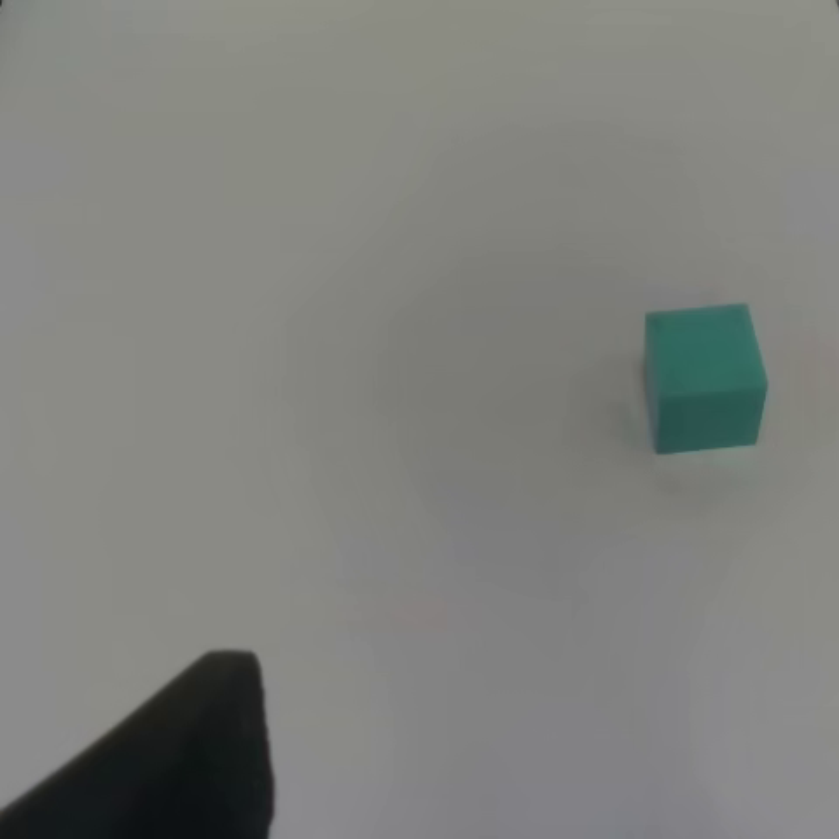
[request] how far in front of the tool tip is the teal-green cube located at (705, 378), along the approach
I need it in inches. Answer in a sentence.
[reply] Projected onto the approach axis, the distance from the fingertips to the teal-green cube located at (705, 378) comes to 10.1 inches.
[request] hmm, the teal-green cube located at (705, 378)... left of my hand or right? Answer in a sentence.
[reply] Relative to my fingers, the teal-green cube located at (705, 378) is on my right.
